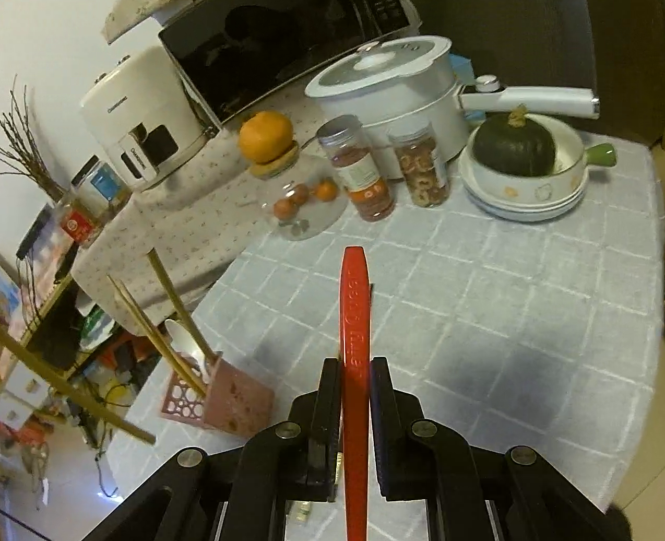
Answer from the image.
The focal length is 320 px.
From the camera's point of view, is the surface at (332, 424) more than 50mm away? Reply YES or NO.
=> YES
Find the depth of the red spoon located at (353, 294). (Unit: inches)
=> 5.0in
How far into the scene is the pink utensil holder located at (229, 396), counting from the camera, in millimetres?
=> 287mm
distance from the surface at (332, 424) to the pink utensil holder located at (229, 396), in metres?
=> 0.243m
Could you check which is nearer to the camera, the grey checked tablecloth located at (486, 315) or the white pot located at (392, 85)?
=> the grey checked tablecloth
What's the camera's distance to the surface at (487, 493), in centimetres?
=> 5.8cm
